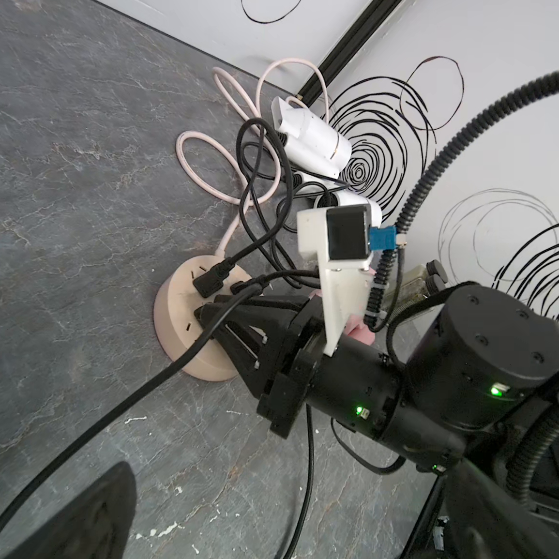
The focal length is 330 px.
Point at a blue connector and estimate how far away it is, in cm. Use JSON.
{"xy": [382, 238], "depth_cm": 20.6}
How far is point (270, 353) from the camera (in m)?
0.23
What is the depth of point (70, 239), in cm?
26.2
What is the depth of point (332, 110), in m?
0.75
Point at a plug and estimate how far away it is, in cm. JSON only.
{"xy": [208, 282], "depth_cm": 28.4}
